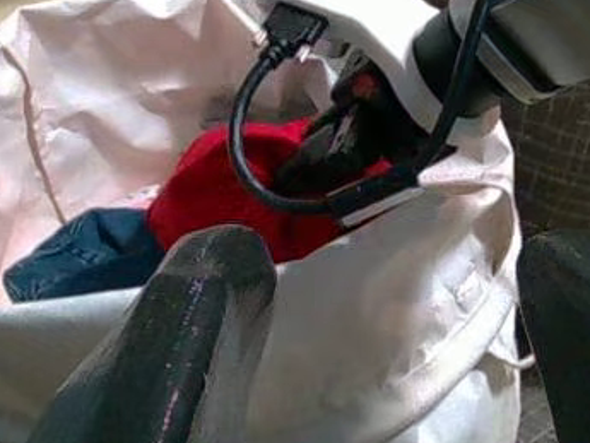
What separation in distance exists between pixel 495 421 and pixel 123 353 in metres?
0.338

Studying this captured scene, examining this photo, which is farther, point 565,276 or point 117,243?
point 117,243

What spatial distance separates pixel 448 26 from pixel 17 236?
0.314m

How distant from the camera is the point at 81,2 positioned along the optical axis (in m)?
0.464

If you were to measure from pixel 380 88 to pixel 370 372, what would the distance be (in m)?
0.117

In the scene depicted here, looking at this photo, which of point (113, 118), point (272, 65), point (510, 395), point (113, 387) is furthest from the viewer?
point (113, 118)

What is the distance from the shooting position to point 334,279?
0.863 ft

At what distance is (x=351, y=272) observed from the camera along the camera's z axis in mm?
266

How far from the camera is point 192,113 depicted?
0.542 metres

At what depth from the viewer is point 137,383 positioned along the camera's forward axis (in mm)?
65

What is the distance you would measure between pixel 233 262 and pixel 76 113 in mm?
438

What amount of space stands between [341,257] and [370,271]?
1.7 cm

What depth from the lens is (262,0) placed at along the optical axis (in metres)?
0.263

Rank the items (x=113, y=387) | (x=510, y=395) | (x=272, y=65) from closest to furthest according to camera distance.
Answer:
(x=113, y=387) → (x=272, y=65) → (x=510, y=395)

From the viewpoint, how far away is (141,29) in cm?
49.5

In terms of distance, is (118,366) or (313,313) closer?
(118,366)

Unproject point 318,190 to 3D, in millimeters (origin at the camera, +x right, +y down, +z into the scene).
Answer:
(11, -14, 316)

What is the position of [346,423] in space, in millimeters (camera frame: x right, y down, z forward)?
(22, 86, 301)

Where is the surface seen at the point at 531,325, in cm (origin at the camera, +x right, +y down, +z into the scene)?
(3.4, 1.5, 9.8)

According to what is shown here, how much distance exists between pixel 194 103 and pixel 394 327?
30.6cm

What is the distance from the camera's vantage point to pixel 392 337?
29.2cm

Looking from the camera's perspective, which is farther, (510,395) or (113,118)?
(113,118)

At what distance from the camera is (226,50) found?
515mm
